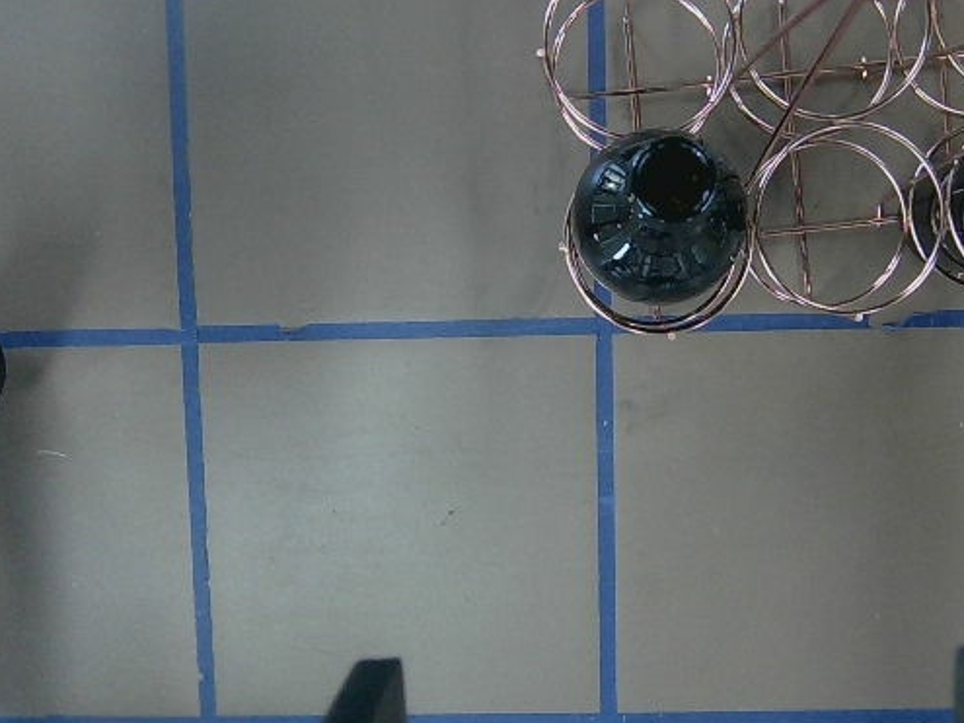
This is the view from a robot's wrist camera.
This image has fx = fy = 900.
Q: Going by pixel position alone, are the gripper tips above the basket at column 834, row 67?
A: no
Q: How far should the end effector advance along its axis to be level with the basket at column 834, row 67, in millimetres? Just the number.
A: 368
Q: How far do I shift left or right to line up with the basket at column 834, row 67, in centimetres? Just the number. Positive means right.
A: 11.6
